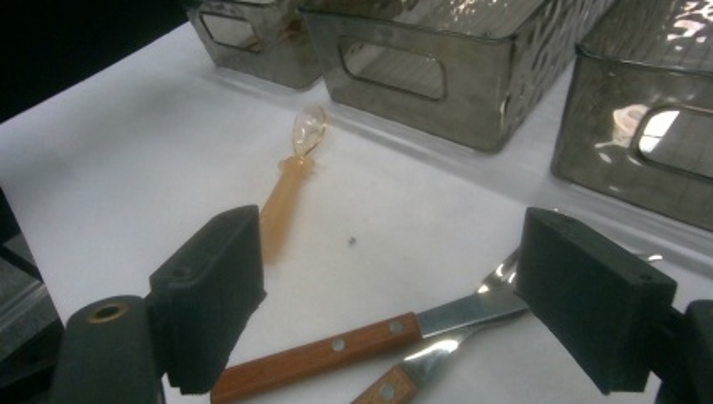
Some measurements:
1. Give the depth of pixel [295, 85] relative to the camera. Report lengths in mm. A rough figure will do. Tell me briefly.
I'd estimate 325 mm.
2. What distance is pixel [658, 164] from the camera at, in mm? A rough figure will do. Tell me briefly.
Around 163 mm.
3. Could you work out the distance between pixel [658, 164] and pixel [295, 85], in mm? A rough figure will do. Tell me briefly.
I get 264 mm.
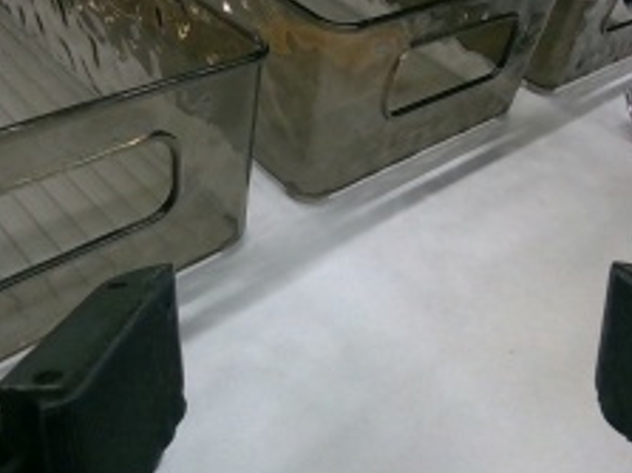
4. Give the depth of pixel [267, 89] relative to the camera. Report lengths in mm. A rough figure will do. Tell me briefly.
I'd estimate 236 mm.
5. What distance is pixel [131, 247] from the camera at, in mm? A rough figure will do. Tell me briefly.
Around 189 mm.
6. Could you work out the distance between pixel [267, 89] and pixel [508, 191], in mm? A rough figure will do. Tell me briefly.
I get 121 mm.
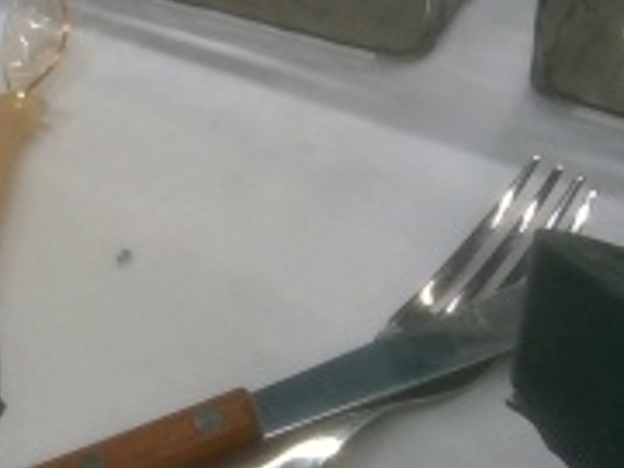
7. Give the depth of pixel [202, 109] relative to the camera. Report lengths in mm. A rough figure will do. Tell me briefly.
I'd estimate 235 mm.
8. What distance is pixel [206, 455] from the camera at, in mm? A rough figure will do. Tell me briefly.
Around 155 mm.
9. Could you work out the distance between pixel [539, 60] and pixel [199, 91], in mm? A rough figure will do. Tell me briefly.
I get 100 mm.
